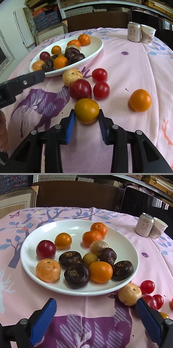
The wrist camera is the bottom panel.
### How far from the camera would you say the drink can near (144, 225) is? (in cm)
~36.3 centimeters

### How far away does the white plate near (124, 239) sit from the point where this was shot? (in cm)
~27.5 centimeters

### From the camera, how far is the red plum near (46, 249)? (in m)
~0.194 meters

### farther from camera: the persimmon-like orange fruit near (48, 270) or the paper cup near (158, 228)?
The paper cup

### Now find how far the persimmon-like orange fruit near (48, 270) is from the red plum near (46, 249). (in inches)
~2.2 inches

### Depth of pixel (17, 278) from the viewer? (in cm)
~17.8 centimeters

